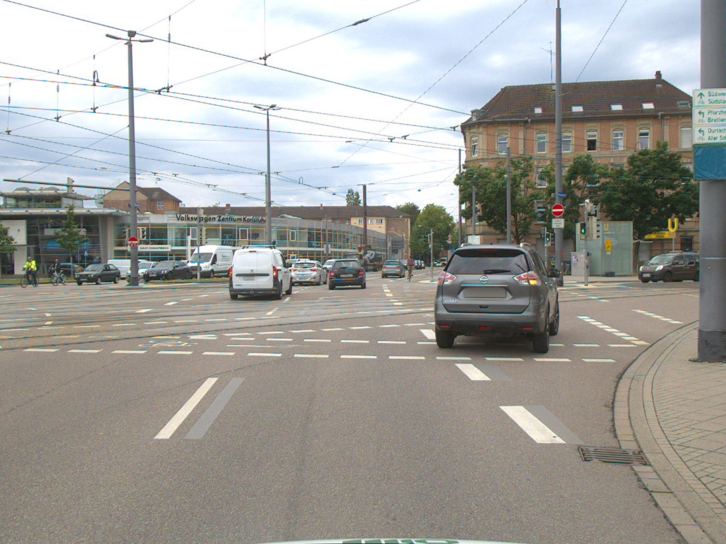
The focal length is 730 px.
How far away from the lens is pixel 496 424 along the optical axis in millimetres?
6744

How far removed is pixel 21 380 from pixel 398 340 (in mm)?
6392

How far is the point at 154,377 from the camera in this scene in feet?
29.1

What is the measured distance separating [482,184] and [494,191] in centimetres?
215

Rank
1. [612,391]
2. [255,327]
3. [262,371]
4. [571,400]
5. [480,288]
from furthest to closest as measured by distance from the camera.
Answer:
[255,327] → [480,288] → [262,371] → [612,391] → [571,400]

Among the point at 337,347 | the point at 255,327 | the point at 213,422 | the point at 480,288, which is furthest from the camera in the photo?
the point at 255,327

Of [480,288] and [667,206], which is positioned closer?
[480,288]

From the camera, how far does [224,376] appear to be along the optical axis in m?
9.12

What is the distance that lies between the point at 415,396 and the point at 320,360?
2.76 m

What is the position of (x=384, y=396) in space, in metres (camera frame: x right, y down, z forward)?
(0.23, 1.29, 7.97)

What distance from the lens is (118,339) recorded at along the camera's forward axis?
41.4 feet

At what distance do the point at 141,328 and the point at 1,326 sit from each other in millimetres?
3419

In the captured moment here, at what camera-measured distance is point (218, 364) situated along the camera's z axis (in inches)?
390

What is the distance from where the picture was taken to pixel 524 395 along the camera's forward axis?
321 inches

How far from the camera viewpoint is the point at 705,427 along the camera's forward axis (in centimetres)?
655

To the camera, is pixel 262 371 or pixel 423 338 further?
pixel 423 338

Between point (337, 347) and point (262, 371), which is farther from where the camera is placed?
point (337, 347)

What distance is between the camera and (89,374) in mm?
9024

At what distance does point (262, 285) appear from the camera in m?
25.1

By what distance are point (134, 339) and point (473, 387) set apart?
21.6ft

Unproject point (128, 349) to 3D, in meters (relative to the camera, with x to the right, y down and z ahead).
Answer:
(-3.64, 1.14, 11.36)

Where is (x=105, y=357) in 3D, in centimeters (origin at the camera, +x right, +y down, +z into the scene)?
(-370, 117, 1056)

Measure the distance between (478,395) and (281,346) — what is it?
4.65 meters
